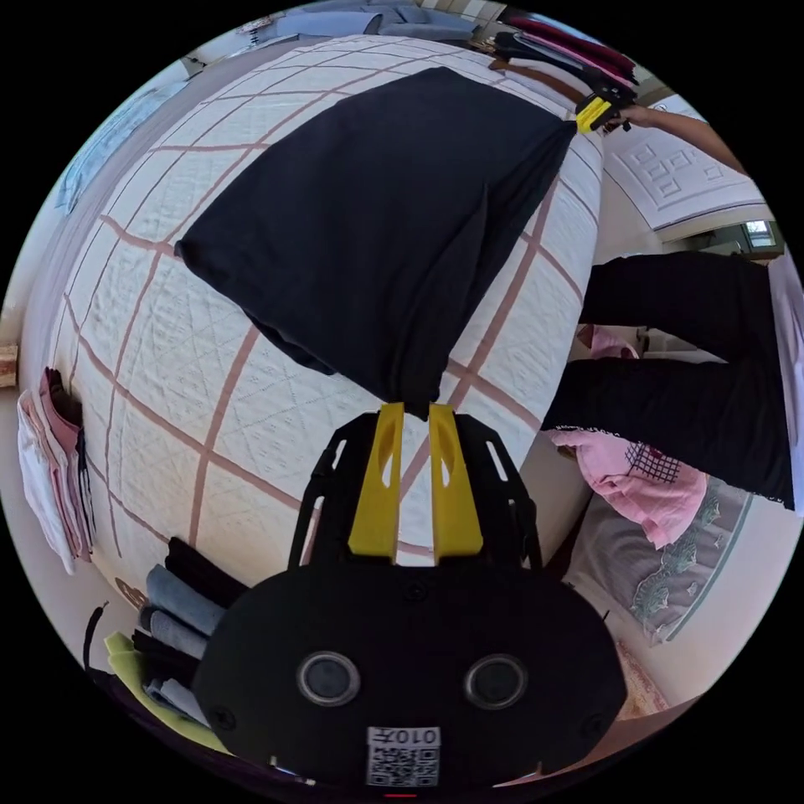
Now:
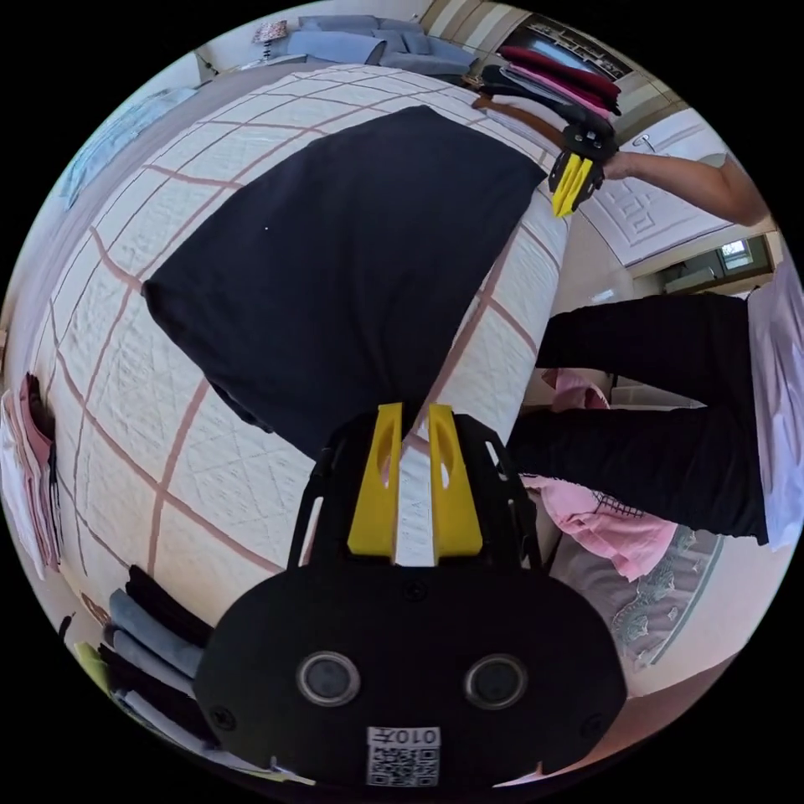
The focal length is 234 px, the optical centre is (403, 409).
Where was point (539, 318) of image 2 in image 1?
[583, 266]
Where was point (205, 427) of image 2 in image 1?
[255, 377]
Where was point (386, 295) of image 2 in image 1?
[440, 236]
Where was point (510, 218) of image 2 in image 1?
[547, 172]
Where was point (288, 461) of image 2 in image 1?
[348, 404]
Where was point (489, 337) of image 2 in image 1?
[540, 281]
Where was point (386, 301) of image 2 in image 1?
[441, 242]
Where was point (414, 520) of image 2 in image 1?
hidden
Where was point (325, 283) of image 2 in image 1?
[377, 225]
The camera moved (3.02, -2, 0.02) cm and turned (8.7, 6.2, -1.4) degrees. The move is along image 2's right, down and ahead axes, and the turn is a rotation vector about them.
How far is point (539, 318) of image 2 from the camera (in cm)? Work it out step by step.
Same point in image 1: (583, 266)
Lens distortion: too large to triangulate
Depth by eye: about 25.0 cm
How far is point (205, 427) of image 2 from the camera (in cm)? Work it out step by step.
Same point in image 1: (255, 377)
Lens distortion: too large to triangulate
Depth by eye: about 15.6 cm
